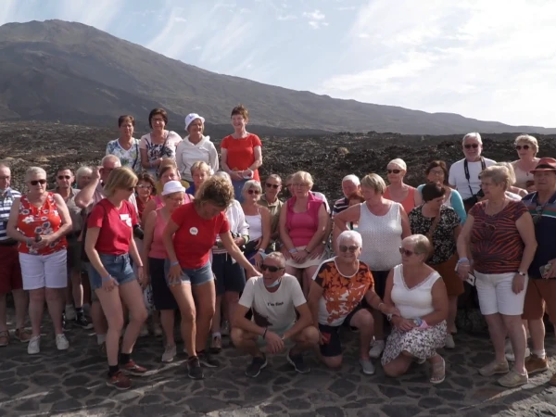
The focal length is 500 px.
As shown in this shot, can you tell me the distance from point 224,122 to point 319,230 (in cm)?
6824

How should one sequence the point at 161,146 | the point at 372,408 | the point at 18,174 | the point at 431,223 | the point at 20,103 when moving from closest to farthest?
1. the point at 372,408
2. the point at 431,223
3. the point at 161,146
4. the point at 18,174
5. the point at 20,103

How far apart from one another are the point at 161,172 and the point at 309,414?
2778 mm

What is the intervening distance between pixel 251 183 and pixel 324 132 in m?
64.7

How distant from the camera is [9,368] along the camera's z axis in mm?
4660

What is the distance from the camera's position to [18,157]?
88.2ft

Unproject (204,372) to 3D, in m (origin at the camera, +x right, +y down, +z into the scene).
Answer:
(-0.66, 1.48, 4.49)

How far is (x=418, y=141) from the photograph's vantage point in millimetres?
28027

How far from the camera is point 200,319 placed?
453 cm

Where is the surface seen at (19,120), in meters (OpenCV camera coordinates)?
(-28.84, -9.89, 55.61)

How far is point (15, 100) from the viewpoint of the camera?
65743 mm

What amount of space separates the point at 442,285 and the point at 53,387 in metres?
3.43

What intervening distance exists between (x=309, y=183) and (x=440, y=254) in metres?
1.47

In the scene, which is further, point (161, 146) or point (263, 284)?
point (161, 146)

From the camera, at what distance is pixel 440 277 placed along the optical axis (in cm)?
433

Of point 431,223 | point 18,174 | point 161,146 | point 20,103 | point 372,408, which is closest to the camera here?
point 372,408

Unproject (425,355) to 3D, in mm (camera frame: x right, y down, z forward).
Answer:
(1251, 1244, 4246)

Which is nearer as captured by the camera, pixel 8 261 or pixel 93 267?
pixel 93 267

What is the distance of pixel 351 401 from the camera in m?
3.98

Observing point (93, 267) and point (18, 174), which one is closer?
point (93, 267)

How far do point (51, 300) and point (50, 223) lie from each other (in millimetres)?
791

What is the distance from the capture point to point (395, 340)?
4385mm

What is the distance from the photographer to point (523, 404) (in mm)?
3850
